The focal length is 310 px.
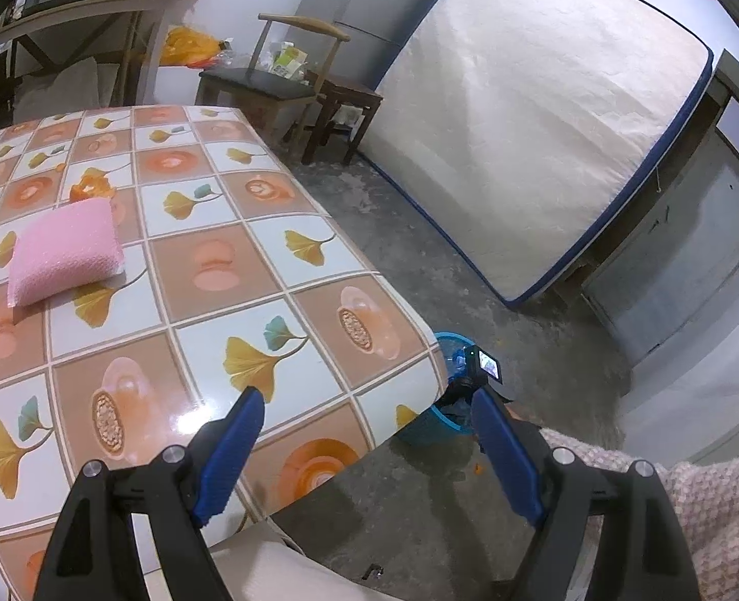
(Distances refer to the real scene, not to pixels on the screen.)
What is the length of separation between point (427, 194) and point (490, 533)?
1444mm

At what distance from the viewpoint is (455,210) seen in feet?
4.641

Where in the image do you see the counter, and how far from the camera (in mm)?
(242, 285), 234 mm

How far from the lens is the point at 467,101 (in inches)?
48.82

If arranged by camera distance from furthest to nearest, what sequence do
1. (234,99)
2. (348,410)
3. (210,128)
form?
(234,99) > (210,128) > (348,410)

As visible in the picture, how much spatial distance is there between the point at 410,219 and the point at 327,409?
4.427 feet

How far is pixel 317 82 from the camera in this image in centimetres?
105.4

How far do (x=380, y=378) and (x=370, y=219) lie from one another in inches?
44.20

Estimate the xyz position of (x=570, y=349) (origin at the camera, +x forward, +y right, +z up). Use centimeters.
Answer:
(141.6, 107.6, -25.2)

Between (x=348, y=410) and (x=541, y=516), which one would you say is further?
(x=348, y=410)

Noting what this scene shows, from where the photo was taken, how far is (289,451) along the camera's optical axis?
17.3 cm

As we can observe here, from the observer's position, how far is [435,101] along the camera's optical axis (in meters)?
1.354

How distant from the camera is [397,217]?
1410 millimetres

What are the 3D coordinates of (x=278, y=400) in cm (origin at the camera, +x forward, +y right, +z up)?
(18.8, -5.8, -6.4)

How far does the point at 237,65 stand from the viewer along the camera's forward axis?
1.291 m

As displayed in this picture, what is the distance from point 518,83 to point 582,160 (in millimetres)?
459

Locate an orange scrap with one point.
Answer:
(90, 185)

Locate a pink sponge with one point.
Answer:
(66, 249)

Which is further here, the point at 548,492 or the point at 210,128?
the point at 210,128

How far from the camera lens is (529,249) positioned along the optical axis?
1.221 m
